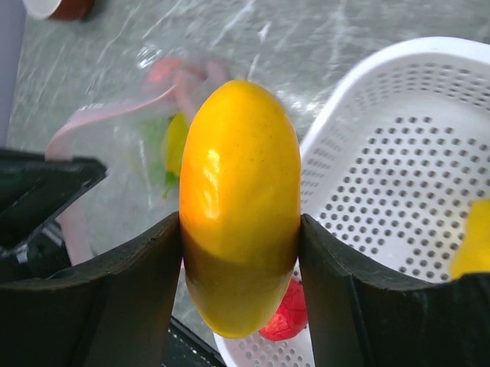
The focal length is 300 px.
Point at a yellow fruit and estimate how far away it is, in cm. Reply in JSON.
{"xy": [239, 206], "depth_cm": 10.8}
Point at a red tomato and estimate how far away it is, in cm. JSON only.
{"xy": [288, 321], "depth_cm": 30.1}
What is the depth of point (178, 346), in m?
0.450
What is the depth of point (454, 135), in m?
0.278
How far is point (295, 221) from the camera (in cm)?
12.3
